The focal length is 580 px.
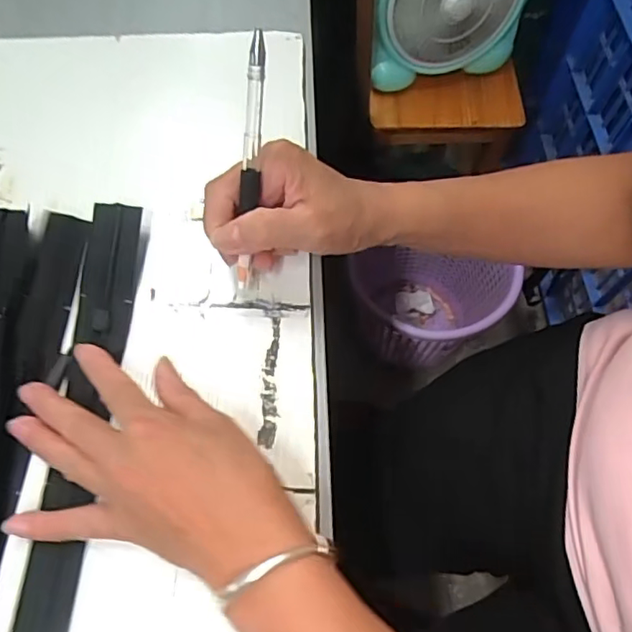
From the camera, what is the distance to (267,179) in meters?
0.329

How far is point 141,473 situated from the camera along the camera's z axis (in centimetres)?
27.9

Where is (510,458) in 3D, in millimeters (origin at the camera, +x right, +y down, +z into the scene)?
(163, 119, 489)

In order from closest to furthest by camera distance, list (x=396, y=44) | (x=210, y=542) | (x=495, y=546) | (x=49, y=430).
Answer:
(x=210, y=542), (x=49, y=430), (x=495, y=546), (x=396, y=44)

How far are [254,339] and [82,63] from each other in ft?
0.994

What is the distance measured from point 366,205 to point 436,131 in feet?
1.795

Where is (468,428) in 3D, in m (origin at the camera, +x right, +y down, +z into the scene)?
(0.132, 0.097, 0.503)

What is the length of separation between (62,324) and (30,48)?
25.6 centimetres

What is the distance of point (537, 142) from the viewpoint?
109.4 centimetres

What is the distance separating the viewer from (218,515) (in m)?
0.268

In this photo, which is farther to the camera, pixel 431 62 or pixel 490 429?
pixel 431 62

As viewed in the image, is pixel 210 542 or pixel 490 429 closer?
pixel 210 542

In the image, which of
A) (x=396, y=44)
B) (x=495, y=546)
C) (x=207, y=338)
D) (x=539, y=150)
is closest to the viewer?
(x=207, y=338)

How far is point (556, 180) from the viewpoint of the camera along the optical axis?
0.396 m

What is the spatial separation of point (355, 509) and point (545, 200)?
307mm

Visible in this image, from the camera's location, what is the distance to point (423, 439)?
51.5 cm

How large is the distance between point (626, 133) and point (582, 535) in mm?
641

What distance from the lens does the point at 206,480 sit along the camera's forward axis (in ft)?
0.903

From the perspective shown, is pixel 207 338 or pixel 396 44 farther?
pixel 396 44

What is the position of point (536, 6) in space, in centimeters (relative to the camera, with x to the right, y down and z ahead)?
(33.4, -47.0, 88.0)

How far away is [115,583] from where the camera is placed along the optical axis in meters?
0.303

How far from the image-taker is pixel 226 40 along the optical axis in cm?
47.1

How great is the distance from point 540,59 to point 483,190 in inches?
30.72
